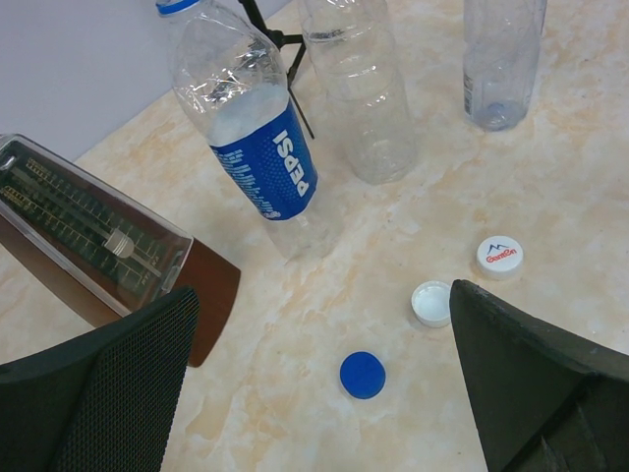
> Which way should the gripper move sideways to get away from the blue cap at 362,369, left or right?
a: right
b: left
b: left
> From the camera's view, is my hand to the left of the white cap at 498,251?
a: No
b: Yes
b: Yes
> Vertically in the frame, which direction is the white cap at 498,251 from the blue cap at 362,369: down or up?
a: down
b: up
b: up
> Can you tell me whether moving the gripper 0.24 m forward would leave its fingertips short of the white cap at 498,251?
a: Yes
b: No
b: No
